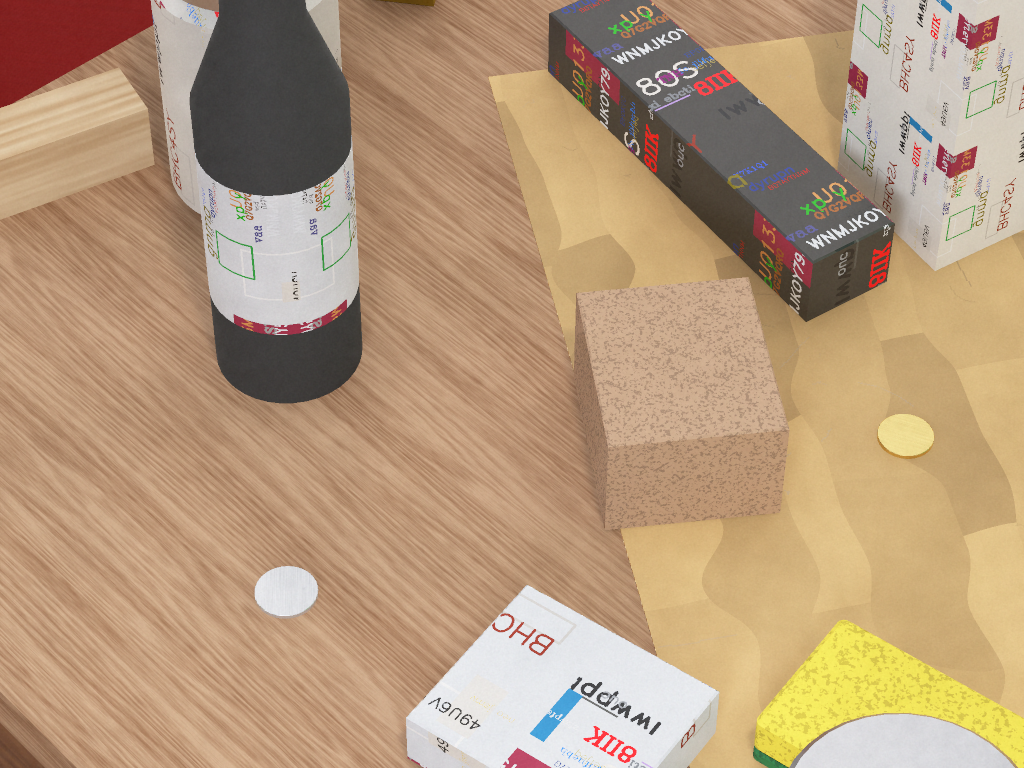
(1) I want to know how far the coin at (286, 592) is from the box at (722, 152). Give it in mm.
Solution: 275 millimetres
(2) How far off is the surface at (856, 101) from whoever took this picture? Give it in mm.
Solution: 1187 millimetres
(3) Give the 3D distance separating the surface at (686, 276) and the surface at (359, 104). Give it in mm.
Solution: 179 millimetres
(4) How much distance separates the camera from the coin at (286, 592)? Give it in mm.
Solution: 1067 millimetres
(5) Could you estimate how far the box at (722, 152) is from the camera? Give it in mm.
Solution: 1185 millimetres
